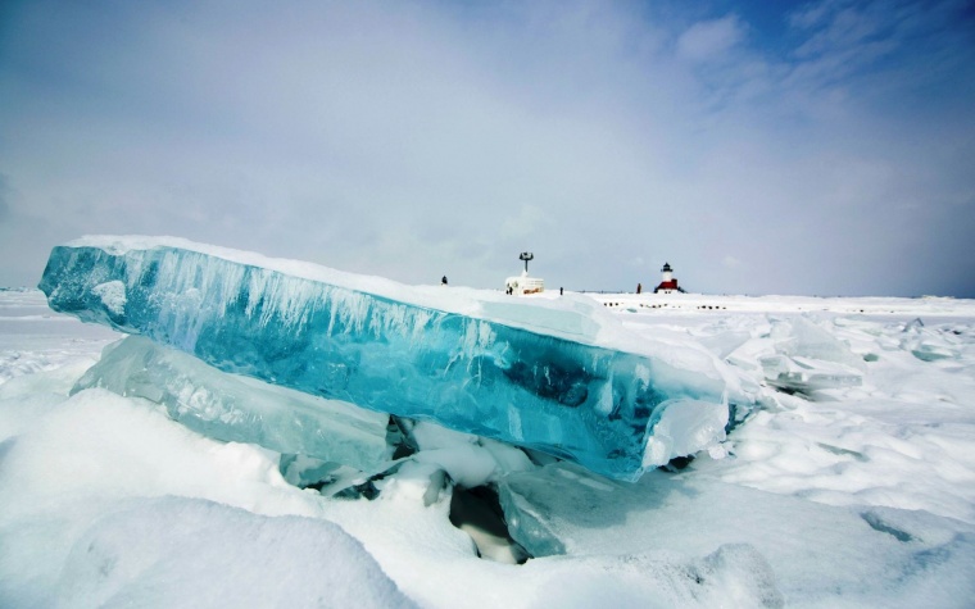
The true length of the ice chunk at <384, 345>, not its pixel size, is 150 centimeters.
